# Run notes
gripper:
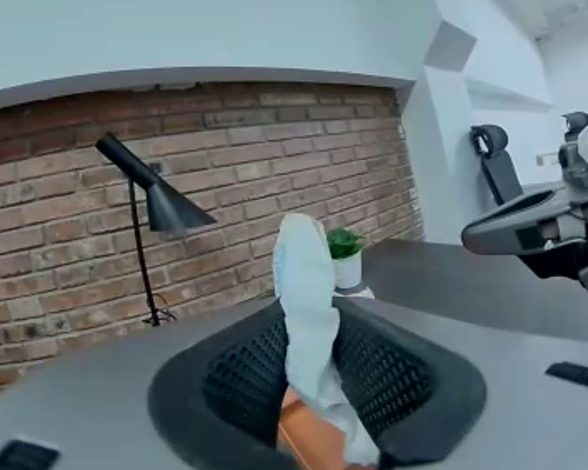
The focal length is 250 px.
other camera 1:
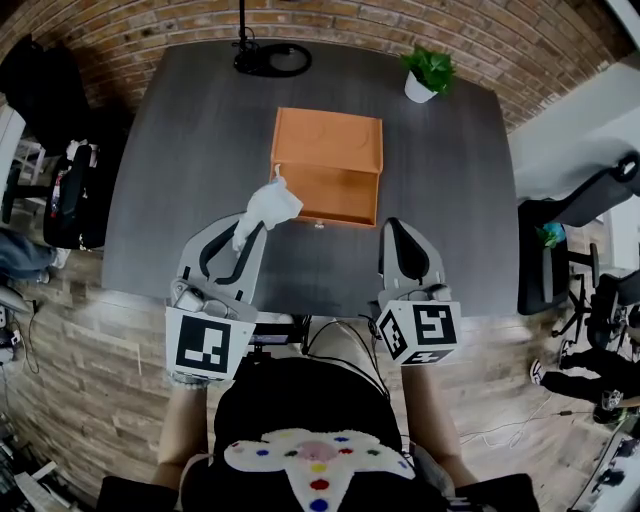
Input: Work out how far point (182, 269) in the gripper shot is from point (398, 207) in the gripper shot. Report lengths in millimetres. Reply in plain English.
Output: A straight line from point (182, 269) in the gripper shot to point (398, 207) in the gripper shot would be 912 millimeters long.
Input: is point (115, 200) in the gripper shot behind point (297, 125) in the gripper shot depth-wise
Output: no
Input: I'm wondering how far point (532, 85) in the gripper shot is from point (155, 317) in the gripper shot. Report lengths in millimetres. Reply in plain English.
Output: distance from point (155, 317) in the gripper shot to point (532, 85) in the gripper shot is roughly 4473 millimeters
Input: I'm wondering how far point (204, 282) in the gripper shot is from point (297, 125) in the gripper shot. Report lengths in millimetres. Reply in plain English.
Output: distance from point (297, 125) in the gripper shot to point (204, 282) in the gripper shot is roughly 600 millimeters
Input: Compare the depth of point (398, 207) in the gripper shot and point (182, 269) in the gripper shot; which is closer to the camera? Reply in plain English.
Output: Comparing point (398, 207) in the gripper shot with point (182, 269) in the gripper shot, the nearer to the camera is point (182, 269) in the gripper shot.
